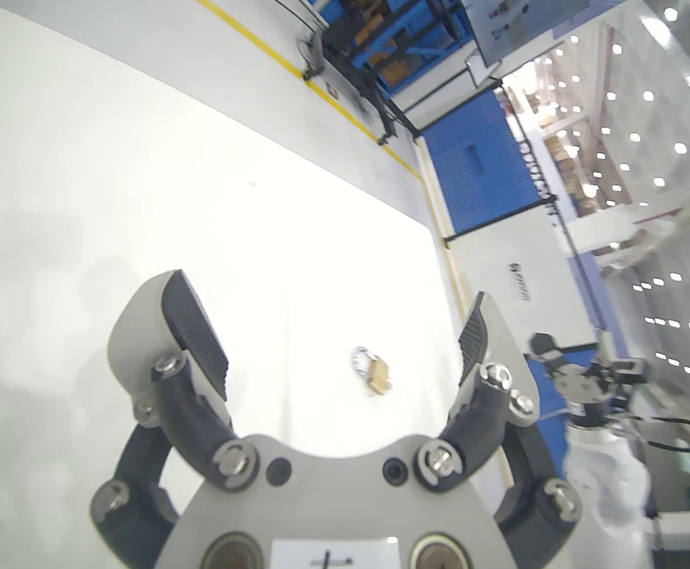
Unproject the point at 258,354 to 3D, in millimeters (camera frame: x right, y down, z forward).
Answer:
(-84, 68, 267)

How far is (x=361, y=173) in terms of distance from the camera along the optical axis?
2052 millimetres

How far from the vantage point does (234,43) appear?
136.0cm

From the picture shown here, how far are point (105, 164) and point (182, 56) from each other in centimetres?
134.8

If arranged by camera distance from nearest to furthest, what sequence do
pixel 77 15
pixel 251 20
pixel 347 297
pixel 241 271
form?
pixel 241 271
pixel 347 297
pixel 77 15
pixel 251 20

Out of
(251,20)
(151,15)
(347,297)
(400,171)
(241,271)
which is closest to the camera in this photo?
(241,271)

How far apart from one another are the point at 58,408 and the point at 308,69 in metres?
2.173

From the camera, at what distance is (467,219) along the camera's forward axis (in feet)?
9.854

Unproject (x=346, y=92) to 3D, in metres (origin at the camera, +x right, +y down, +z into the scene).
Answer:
(0.012, -1.584, 2.215)

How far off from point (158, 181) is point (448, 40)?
9.976 feet

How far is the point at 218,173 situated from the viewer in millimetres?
278

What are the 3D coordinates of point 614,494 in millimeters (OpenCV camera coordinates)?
(400, 314, 372)

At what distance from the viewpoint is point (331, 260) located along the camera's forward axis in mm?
388

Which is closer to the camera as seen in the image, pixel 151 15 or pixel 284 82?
pixel 151 15

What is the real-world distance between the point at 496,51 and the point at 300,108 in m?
1.638

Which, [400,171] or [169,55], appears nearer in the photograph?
[169,55]

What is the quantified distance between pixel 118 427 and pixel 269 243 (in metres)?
0.205

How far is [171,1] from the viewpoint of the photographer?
3.624 feet

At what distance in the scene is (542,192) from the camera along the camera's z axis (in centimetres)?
256.3

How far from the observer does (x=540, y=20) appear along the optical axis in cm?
176.3

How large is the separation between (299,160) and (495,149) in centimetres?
318.7

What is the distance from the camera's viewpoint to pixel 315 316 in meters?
0.338

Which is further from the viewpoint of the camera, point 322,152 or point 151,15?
point 322,152
